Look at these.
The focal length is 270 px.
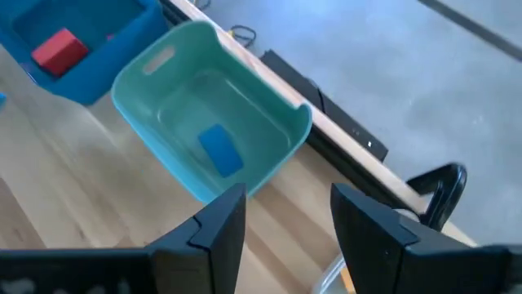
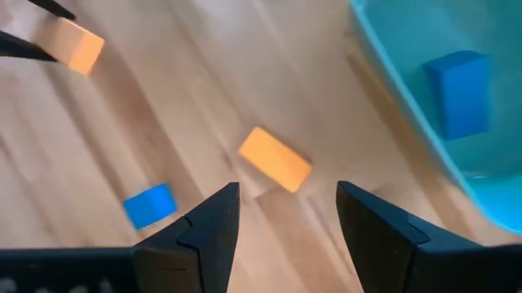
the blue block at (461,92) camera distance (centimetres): 19.5
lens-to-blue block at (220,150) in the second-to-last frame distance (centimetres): 33.9
